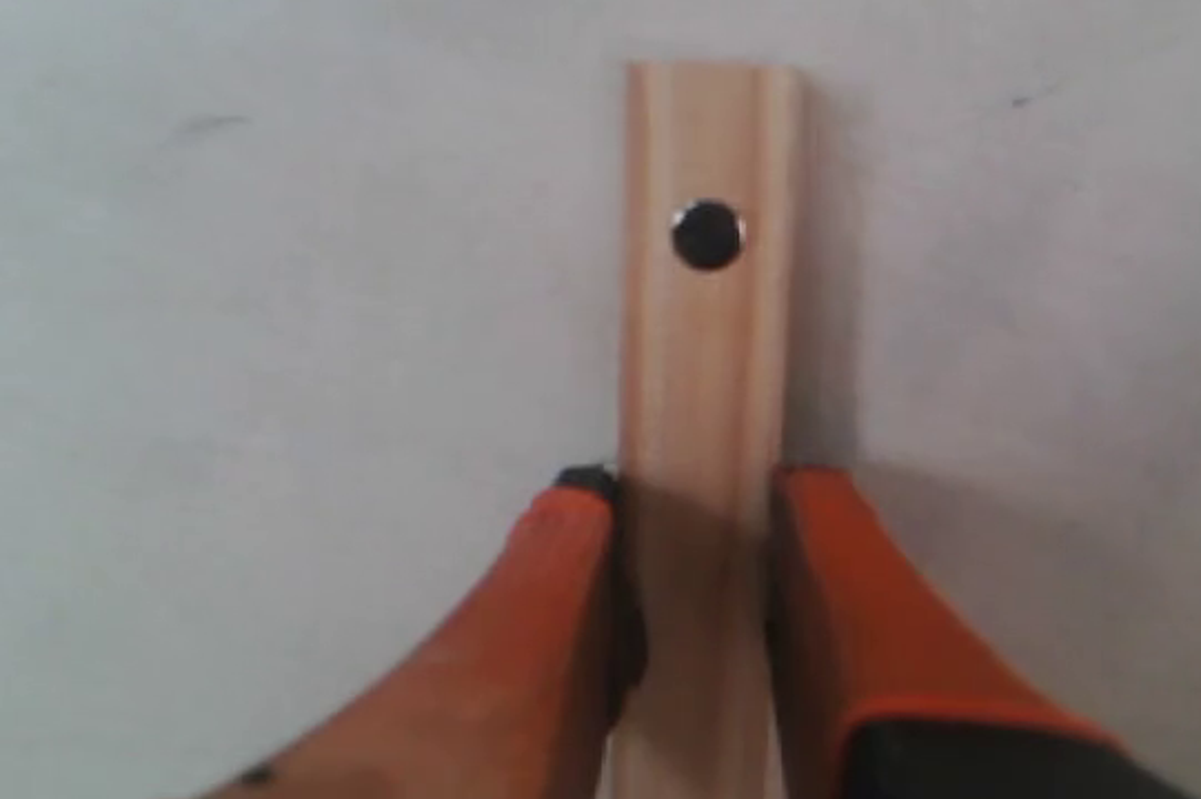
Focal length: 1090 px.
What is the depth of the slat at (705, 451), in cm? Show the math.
True span ~ 1.6 cm
Edge pixels: (619, 448), (777, 454)
Span in the image = sqrt((777 - 619)**2 + (454 - 448)**2) = 158 px
Depth = focal length * true span / span in the image = 1090 * 1.6 / 158 = 11.0 cm
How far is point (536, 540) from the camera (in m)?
0.098
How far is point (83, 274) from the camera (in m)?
0.121
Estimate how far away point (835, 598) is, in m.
0.086
